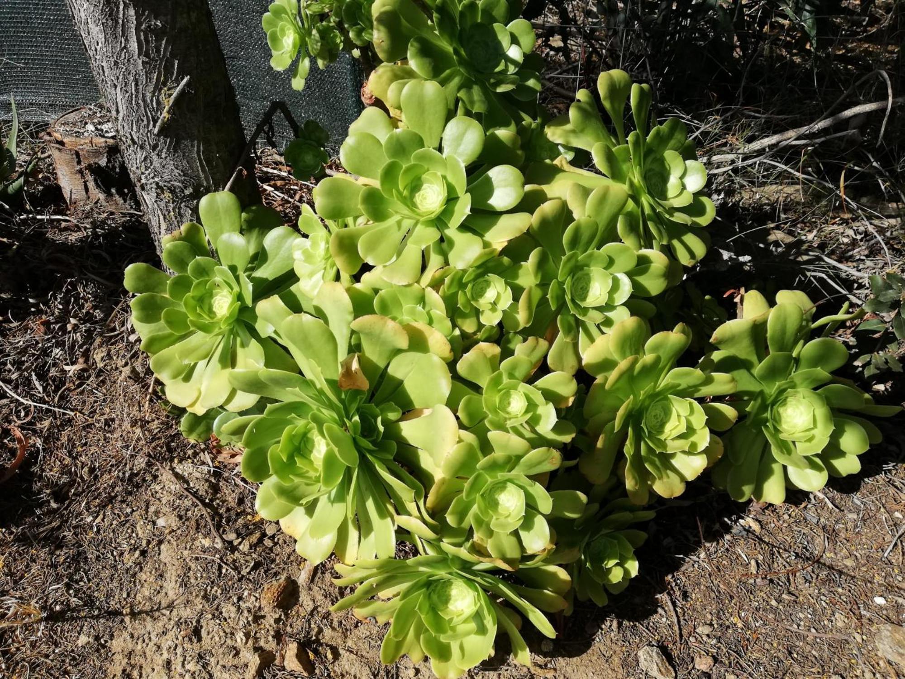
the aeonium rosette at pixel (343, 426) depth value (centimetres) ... 82
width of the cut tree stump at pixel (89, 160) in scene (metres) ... 0.09
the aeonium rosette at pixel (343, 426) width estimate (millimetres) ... 235
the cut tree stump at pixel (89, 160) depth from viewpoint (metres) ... 1.26
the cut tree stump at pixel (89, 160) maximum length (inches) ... 6
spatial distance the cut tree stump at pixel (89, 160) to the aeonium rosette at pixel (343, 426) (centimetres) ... 66
